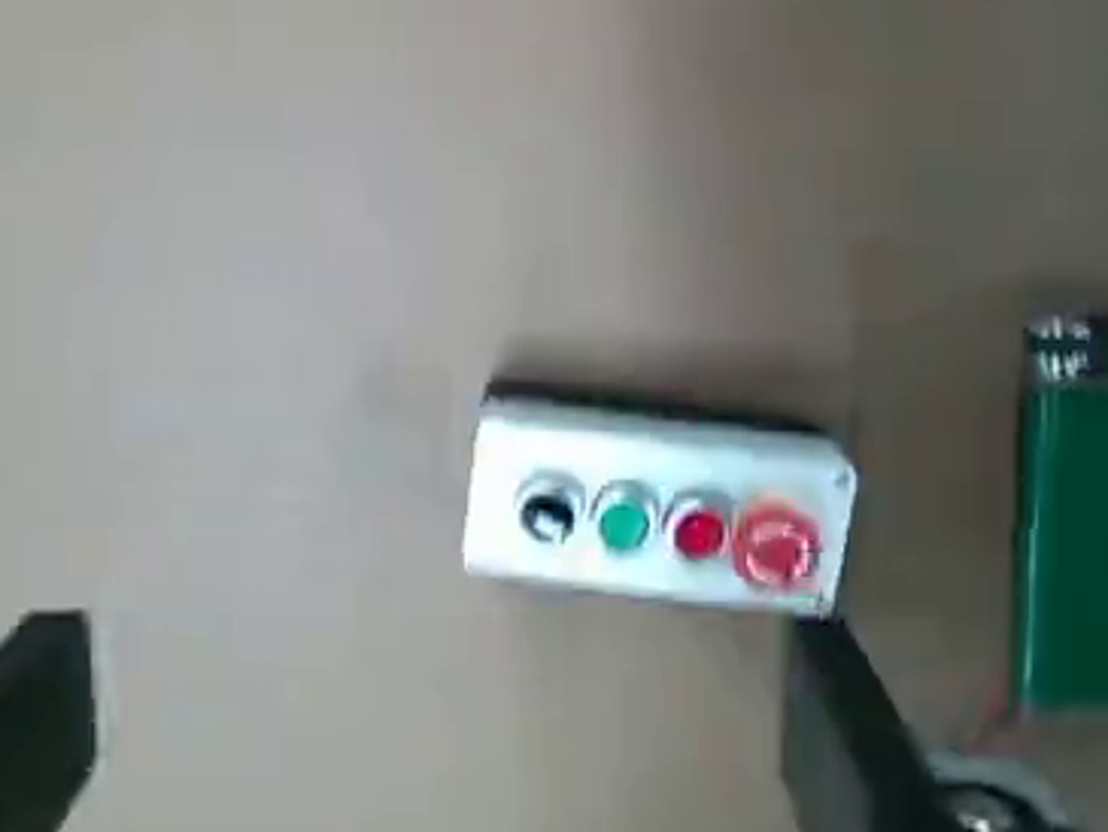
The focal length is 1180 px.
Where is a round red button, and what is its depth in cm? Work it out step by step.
Position in the image: (778, 538)
Edge pixels: (733, 545), (821, 545)
Apparent span = 821 − 733 = 88 px
Physical span ≈ 3.8 cm
Depth = focal length × physical span ÷ apparent span = 1180 × 3.8 ÷ 88 = 51.0 cm
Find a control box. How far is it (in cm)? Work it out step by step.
Position in the image: (596, 496)
Edge pixels: (472, 479), (848, 529)
Apparent span = √((848 − 472)² + (529 − 479)²) = 379 px
Physical span ≈ 16.9 cm
Depth = focal length × physical span ÷ apparent span = 1180 × 16.9 ÷ 379 = 52.6 cm
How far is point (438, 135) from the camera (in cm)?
56.6
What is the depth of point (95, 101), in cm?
56.6
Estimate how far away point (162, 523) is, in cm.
60.1
